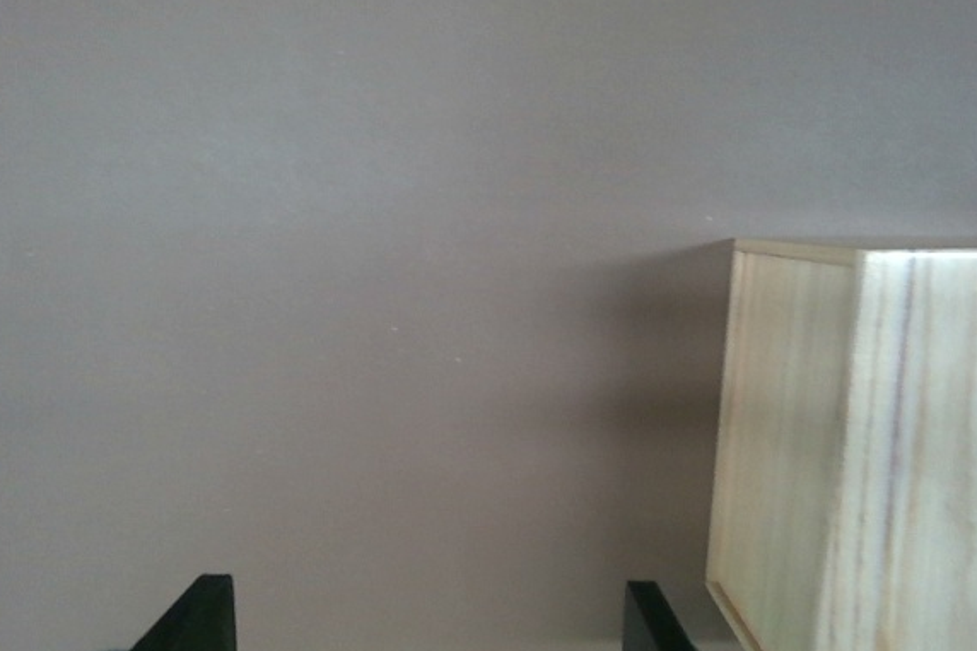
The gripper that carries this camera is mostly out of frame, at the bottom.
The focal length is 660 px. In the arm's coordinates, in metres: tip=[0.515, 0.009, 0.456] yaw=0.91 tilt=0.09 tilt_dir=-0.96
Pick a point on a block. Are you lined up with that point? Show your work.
Block: at (859, 568)
Spot straight below the gripper: (474, 347)
Offset right in the picture ~ 0.257 m
Offset up in the picture ~ -0.121 m
Picture right, in the arm's axes = (cos(yaw), sin(yaw)) = (cos(0.91), sin(0.91)) = (0.614, 0.790)
Picture up, in the arm's axes = (-sin(yaw), cos(yaw)) = (-0.790, 0.614)
Move = offset right * picture right + offset up * picture up = 0.257 * (0.614, 0.790) + (-0.121) * (-0.790, 0.614) = (0.253, 0.129) m
Target = tip + move = (0.515, 0.009) + (0.253, 0.129) = (0.768, 0.138) m
Distance to move = sqrt(0.253**2 + 0.129**2) = 0.284 m
Lined up (within 0.02 m)? 0.284 >= 0.02, so no
